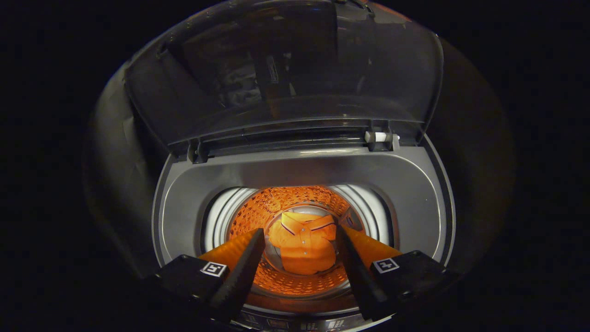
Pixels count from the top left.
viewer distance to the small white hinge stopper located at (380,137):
134 millimetres
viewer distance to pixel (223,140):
167 millimetres
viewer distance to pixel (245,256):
92 millimetres
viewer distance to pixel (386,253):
82 millimetres
